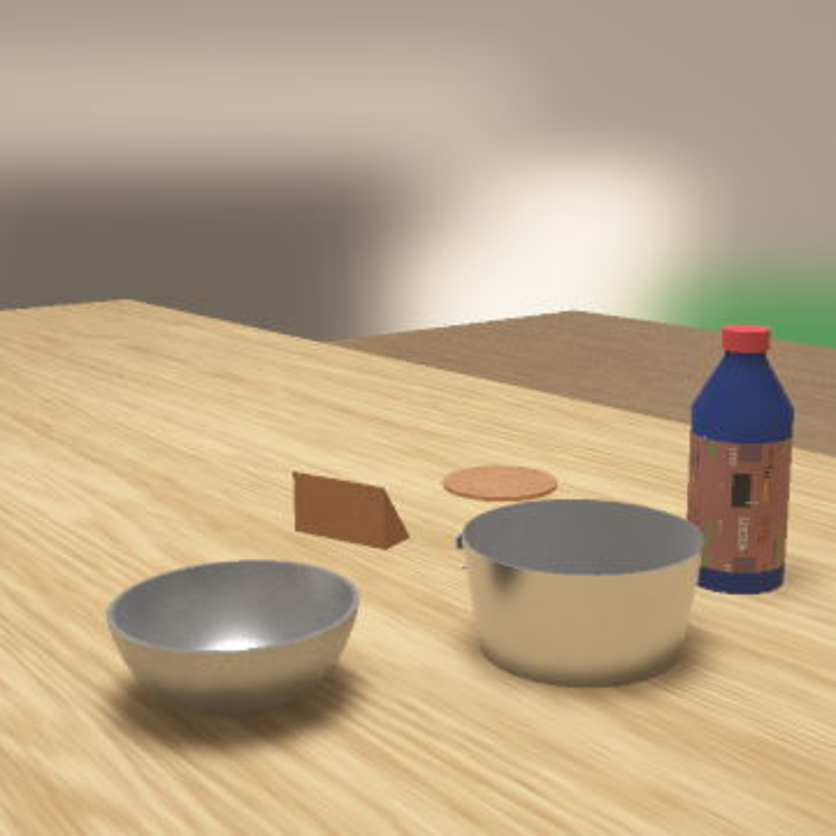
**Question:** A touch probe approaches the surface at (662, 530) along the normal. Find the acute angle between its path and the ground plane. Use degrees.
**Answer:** 7°

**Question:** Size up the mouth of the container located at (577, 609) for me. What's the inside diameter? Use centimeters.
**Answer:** 13.4 centimeters

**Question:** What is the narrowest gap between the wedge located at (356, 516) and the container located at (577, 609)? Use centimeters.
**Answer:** 13.7 centimeters

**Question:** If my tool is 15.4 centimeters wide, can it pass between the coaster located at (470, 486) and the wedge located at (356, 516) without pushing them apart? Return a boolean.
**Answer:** false

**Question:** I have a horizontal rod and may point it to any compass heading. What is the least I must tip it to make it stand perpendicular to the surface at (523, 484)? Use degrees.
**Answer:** 89°

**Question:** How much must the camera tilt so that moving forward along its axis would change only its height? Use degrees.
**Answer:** 77°

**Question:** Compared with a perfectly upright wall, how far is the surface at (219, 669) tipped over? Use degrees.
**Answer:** 15°

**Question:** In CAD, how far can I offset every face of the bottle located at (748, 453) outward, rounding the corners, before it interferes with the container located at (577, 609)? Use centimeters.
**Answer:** 5.6 centimeters

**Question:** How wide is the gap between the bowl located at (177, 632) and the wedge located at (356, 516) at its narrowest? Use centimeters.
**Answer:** 16.9 centimeters

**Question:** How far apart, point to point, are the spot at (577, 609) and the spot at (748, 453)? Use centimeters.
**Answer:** 19.0 centimeters

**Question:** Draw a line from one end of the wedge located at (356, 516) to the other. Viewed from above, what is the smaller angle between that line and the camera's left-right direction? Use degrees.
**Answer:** 34°

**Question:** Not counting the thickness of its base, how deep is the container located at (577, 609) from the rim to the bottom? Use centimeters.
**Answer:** 6.4 centimeters

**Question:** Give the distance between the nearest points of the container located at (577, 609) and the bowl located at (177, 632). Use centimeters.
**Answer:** 6.5 centimeters

